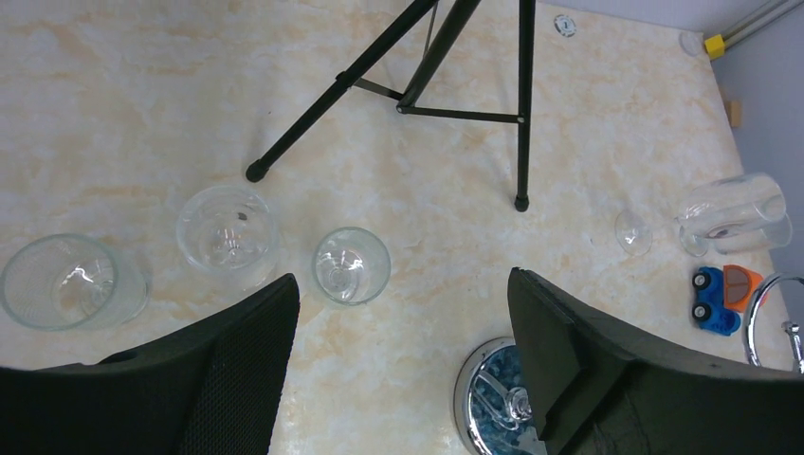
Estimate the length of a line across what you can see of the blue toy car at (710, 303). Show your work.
True size ≈ 9.7 cm
Edges: (698, 269), (722, 334)
Apparent size = √((722 - 698)² + (334 - 269)²) = 69 px
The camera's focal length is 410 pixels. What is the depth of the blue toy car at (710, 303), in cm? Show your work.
Depth = focal length · true size / apparent size = 410 · 9.7 / 69 = 57.6 cm
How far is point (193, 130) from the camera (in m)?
0.443
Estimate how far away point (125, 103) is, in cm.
42.7
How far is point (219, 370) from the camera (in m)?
0.082
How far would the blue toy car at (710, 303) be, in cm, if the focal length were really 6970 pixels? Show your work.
Depth = focal length · true size / apparent size = 6970 · 9.7 / 69 = 979.8 cm
